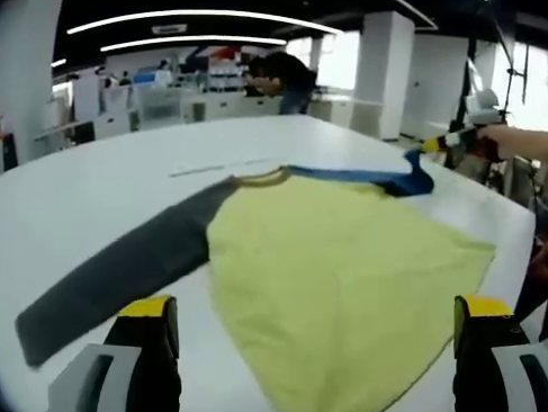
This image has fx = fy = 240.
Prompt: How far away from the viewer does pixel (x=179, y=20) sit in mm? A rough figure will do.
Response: 4324 mm.

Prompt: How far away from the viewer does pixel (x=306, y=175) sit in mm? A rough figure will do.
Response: 477 mm.

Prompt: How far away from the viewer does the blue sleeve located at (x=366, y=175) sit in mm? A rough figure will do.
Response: 492 mm.

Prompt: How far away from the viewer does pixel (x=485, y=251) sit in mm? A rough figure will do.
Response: 249 mm.

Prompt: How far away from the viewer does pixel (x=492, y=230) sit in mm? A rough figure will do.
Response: 298 mm.

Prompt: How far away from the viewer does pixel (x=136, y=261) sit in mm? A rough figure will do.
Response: 253 mm.

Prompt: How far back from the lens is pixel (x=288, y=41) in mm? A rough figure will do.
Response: 5551 mm.

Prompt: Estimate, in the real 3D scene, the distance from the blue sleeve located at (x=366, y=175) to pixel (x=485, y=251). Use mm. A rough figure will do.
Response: 303 mm.

